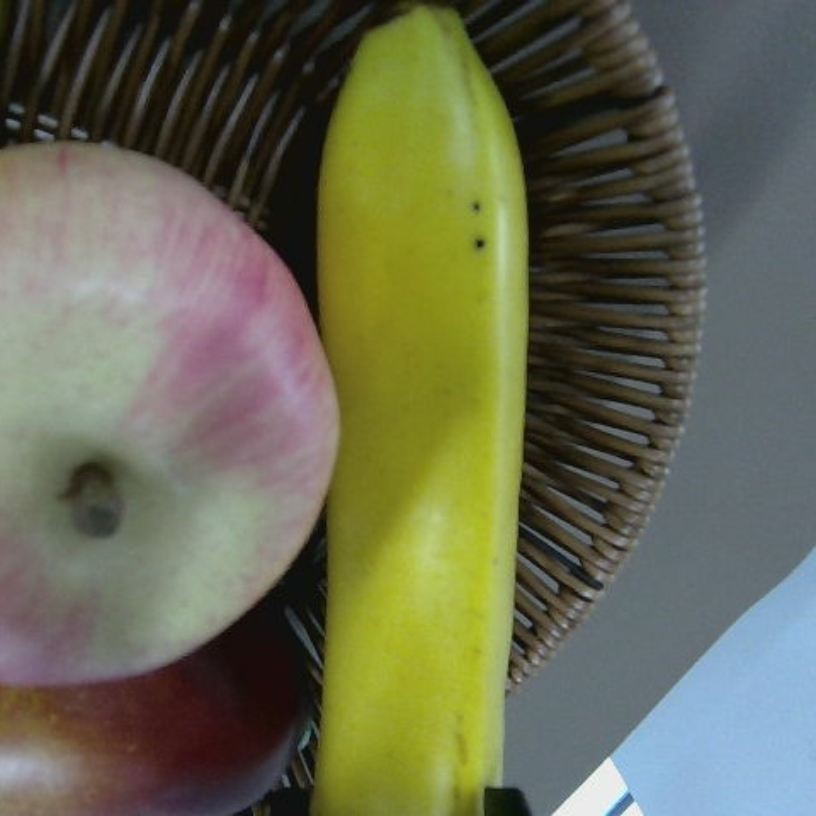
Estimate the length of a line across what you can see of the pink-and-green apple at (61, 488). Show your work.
True size ~ 7.8 cm
Opposite edges: (61, 145), (61, 682)
Size in the image = 682 - 145 = 537 px
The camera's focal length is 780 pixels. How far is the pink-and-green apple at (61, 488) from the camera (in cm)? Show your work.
Distance from the camera = focal length * true size / size in the image = 780 * 7.8 / 537 = 11.3 cm
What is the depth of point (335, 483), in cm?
13.7
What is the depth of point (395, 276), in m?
0.13
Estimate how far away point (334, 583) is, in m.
0.14
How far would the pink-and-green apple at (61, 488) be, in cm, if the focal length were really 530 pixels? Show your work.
Distance from the camera = focal length * true size / size in the image = 530 * 7.8 / 537 = 7.7 cm
